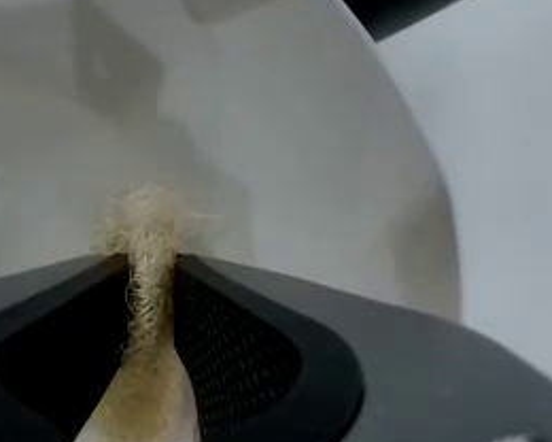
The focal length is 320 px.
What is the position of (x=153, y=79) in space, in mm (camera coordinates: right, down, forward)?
(-48, -57, 116)

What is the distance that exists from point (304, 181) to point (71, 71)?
10.9cm

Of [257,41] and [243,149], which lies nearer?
[257,41]

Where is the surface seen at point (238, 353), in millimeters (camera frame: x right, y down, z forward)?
(-8, 33, 83)

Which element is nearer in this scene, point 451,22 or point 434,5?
point 434,5

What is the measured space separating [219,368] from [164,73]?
107 millimetres

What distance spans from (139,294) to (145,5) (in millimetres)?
110

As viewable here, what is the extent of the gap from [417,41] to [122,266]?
0.21 metres

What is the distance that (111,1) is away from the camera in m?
0.09

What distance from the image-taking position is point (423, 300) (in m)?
0.12

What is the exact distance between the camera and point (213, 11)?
102 mm

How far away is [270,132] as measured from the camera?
12.2 centimetres

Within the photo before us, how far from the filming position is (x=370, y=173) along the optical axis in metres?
0.12

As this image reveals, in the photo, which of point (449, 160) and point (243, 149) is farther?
point (449, 160)

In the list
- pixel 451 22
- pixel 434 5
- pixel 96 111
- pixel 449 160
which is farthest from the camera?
pixel 449 160

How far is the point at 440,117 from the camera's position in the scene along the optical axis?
20.1 centimetres

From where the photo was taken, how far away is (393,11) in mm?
104

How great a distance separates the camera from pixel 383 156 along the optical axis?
4.38 inches

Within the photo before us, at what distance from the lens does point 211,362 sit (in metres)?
0.10

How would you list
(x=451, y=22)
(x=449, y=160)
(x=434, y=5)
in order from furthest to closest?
(x=449, y=160), (x=451, y=22), (x=434, y=5)

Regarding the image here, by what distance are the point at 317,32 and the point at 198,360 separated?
0.11m

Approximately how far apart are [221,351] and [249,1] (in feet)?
0.37

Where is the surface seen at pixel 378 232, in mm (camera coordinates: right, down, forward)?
(36, 5, 121)
